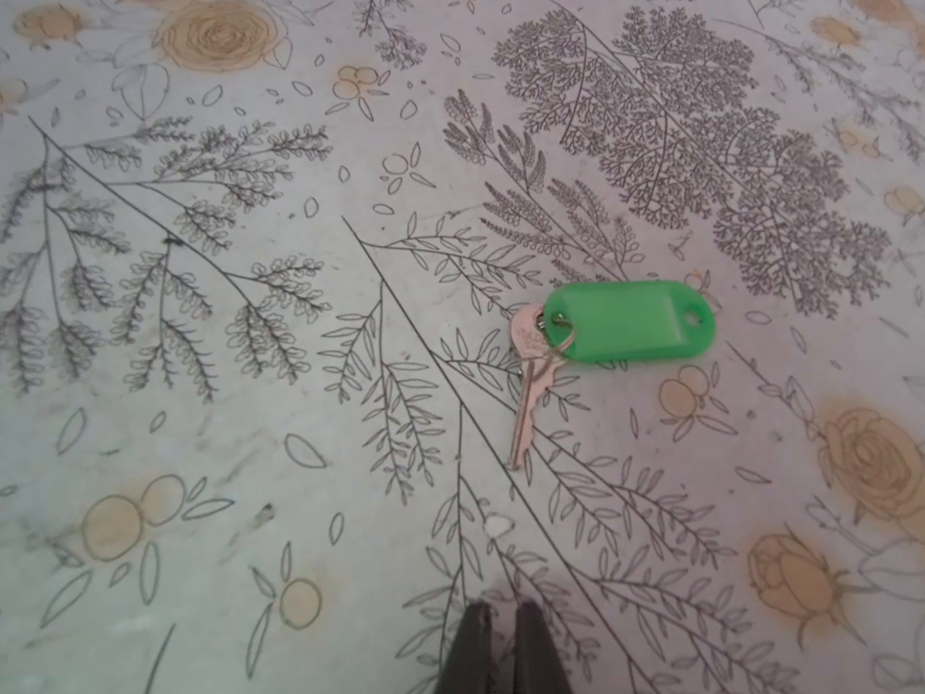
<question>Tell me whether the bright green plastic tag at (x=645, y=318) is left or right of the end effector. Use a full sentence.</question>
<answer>The bright green plastic tag at (x=645, y=318) is positioned to the gripper's right.</answer>
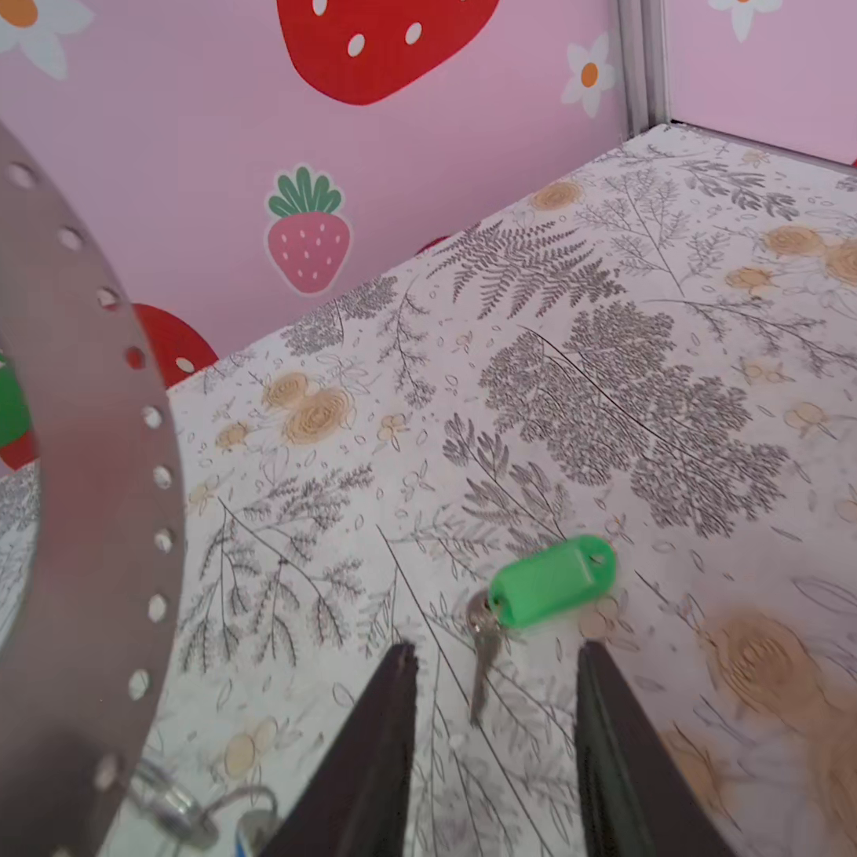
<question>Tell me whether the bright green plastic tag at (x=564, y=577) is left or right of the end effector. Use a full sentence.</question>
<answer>The bright green plastic tag at (x=564, y=577) is positioned to the gripper's right.</answer>
